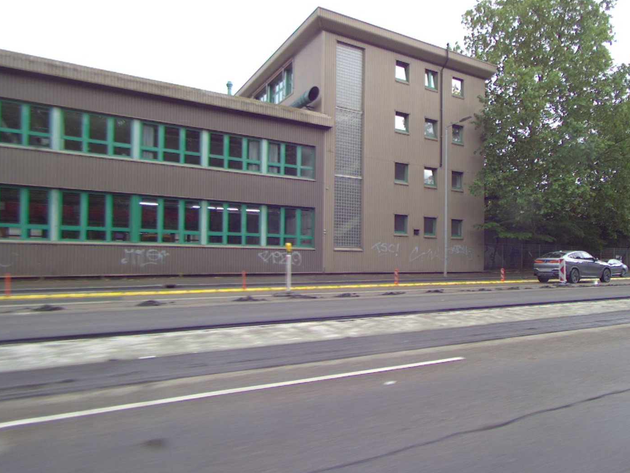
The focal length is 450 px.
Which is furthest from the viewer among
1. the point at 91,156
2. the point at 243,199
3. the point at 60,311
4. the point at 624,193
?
the point at 624,193

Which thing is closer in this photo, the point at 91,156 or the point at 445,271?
the point at 91,156

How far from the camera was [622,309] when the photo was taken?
11607 millimetres

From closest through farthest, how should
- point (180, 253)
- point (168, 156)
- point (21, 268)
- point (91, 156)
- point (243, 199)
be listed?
point (21, 268) < point (91, 156) < point (180, 253) < point (243, 199) < point (168, 156)

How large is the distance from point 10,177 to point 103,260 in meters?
5.41

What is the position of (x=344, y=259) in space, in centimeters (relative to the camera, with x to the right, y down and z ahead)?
(200, 153, 3028)

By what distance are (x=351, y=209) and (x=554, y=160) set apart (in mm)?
16219

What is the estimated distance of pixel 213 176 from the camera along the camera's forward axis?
2649 centimetres

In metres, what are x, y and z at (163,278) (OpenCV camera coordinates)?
(-7.53, 2.03, 22.89)

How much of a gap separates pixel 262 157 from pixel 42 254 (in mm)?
12547

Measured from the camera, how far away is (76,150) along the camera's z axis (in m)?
23.5

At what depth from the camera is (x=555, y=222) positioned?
4033cm

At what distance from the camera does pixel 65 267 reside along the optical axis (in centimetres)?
2305

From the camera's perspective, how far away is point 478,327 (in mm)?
8921

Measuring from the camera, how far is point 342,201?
30.6 m

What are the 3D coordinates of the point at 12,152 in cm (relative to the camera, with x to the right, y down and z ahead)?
(-1425, -378, 2229)

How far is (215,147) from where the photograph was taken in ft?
108

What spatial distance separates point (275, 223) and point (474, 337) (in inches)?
1101

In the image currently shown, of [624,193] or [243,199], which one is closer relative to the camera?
[243,199]

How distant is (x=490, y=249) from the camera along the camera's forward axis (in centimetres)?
4222

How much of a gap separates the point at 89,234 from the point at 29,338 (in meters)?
17.7

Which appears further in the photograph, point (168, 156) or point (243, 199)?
point (168, 156)

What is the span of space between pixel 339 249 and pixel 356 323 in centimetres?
2091
